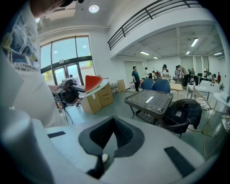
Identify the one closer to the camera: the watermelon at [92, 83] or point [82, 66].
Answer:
The watermelon at [92, 83].
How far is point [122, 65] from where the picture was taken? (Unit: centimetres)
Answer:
406.3 cm.
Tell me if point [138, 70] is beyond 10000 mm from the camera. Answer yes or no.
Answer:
No.
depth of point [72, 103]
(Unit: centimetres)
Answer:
20.7 cm.
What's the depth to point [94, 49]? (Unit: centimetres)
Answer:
286.8 cm.
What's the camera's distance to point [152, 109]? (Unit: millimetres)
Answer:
471 mm.
